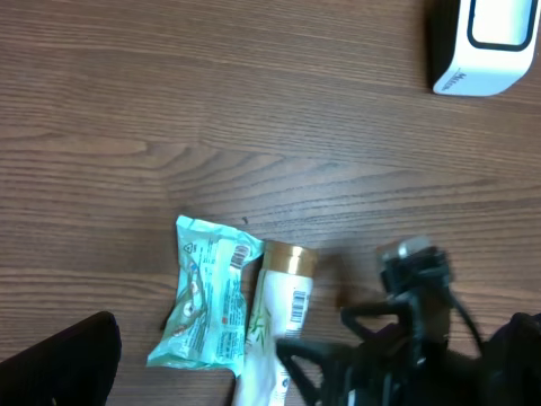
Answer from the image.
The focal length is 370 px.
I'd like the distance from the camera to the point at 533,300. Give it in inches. 14.9
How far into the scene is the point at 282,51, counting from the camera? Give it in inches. 15.0
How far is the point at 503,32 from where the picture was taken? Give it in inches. 13.0
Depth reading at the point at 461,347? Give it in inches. 14.4
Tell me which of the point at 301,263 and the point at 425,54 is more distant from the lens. point at 425,54
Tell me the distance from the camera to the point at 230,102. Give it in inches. 14.5
